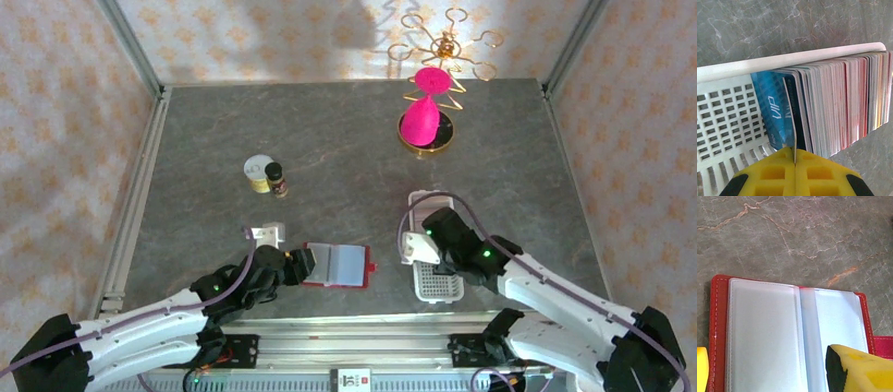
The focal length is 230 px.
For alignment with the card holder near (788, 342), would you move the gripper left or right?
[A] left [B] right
B
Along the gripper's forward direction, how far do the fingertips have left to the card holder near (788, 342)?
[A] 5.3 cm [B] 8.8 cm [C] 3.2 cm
A
